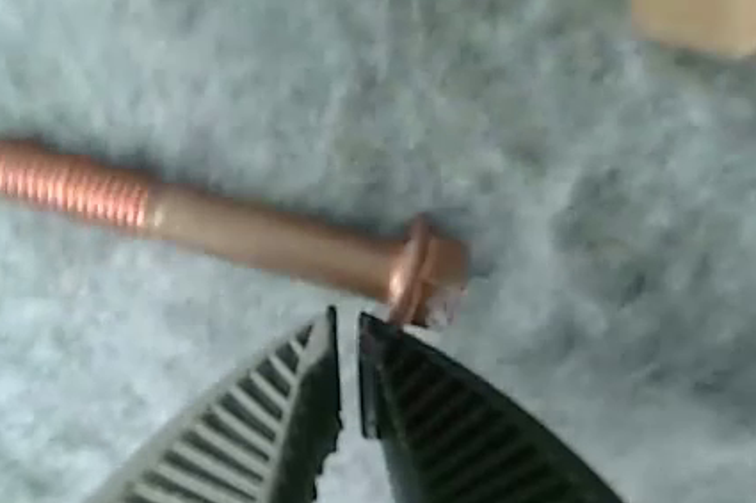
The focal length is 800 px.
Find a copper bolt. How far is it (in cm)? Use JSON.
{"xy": [219, 228], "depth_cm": 12.2}
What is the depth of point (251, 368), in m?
0.11
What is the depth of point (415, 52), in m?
0.12
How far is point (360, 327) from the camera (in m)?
0.12
